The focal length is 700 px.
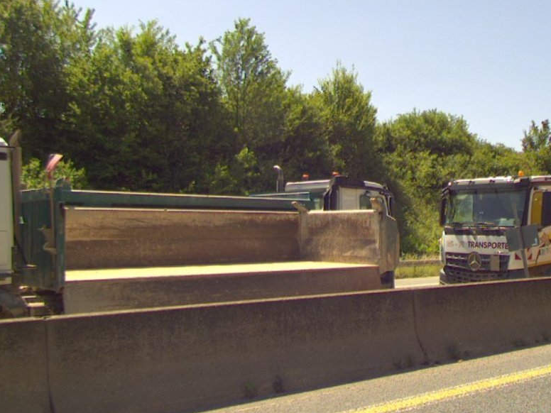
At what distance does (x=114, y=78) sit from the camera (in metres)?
33.6

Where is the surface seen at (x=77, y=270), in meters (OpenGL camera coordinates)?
(-3.14, -0.99, -11.60)

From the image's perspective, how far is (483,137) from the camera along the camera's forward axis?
54838 millimetres

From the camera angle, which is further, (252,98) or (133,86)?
(252,98)

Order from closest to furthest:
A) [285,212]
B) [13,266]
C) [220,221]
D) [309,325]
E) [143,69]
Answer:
[309,325], [13,266], [220,221], [285,212], [143,69]

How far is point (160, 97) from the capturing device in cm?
3465

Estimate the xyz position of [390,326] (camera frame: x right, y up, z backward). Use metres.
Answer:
(1.24, -1.24, -7.47)

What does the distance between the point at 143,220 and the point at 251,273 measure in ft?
8.64

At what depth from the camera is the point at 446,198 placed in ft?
51.2

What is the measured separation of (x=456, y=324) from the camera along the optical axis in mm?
8122

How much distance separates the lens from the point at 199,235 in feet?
44.3

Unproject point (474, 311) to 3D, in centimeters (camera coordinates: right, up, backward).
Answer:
(241, -122, -834)

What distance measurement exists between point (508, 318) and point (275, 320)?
361 cm

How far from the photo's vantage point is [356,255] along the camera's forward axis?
44.3 ft

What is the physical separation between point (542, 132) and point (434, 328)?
56.6 metres

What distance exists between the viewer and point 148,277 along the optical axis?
10.2 meters

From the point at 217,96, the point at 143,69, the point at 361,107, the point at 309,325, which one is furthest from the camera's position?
the point at 361,107

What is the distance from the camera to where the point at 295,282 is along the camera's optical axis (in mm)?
11715

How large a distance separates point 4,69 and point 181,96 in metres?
8.14

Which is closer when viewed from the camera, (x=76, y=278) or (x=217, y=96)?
(x=76, y=278)

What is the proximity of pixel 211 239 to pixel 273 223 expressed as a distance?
1.46 m

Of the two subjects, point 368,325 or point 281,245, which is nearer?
point 368,325

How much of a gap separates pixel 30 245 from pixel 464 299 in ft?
20.3
